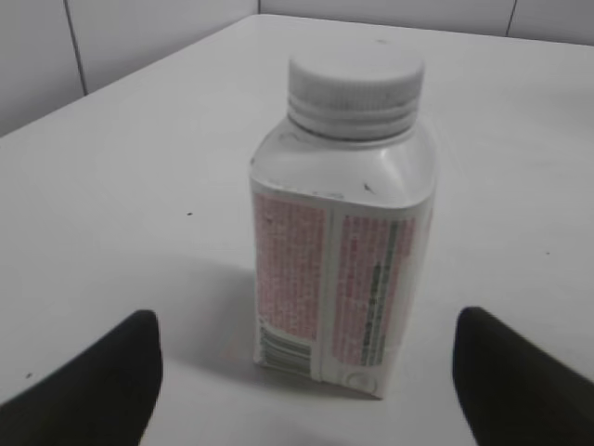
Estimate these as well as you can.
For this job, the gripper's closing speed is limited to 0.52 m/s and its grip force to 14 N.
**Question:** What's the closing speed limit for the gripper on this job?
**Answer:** 0.52 m/s

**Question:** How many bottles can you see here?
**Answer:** There is one bottle.

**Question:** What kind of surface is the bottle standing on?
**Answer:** A plain white tabletop

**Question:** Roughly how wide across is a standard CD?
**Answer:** About 12 cm

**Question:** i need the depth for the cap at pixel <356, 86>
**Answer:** 13.6cm

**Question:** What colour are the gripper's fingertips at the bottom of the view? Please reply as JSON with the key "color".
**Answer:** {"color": "black"}

